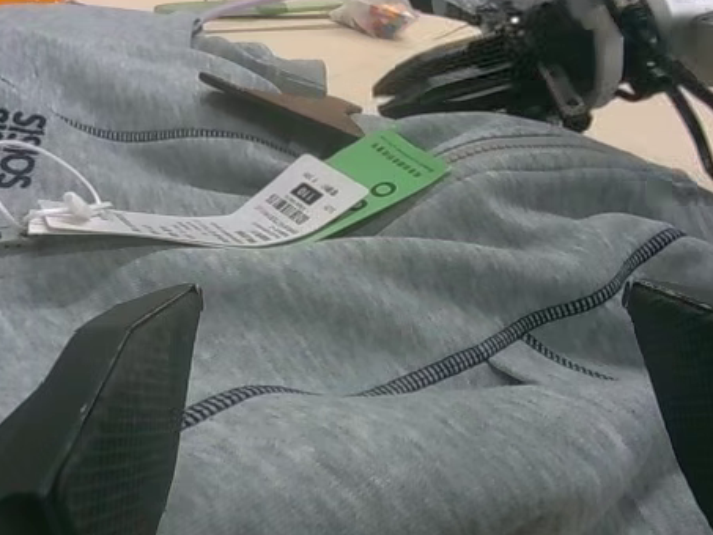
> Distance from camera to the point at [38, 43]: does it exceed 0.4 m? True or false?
false
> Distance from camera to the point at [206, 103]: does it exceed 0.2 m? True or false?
true
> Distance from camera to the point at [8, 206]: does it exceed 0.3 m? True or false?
false
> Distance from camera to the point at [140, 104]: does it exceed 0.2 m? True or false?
true
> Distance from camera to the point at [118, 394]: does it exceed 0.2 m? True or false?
false
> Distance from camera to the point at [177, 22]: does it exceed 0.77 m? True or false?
false
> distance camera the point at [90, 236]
0.18 m
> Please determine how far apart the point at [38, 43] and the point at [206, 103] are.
0.08 m
